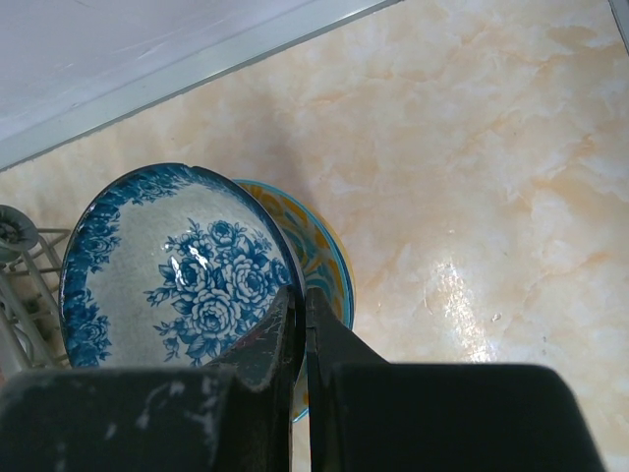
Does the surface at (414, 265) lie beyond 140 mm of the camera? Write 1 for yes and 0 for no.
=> 1
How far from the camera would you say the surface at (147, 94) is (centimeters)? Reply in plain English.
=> The surface at (147, 94) lies at roughly 28.9 cm from the camera.
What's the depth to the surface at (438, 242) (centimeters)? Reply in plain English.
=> The distance from the camera to the surface at (438, 242) is 26.2 cm.
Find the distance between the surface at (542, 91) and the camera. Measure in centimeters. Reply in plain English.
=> The surface at (542, 91) is at a depth of 25.0 cm.
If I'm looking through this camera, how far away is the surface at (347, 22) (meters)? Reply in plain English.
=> From the viewpoint of this photo, the surface at (347, 22) is 0.268 m away.
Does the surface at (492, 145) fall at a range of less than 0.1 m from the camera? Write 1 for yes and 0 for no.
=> 0
